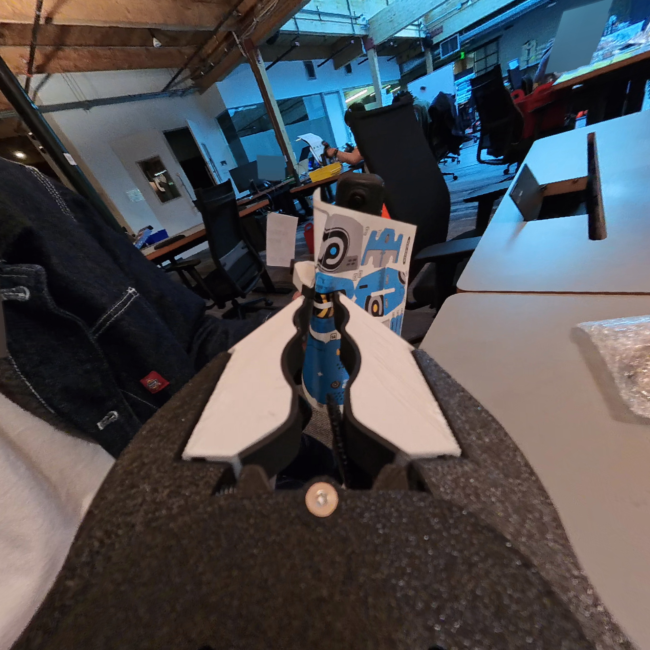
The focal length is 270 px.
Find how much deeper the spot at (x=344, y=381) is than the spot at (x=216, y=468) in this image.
10.2 cm
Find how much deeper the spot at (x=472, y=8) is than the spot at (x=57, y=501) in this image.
472.5 cm
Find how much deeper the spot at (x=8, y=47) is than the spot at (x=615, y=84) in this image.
166.1 cm
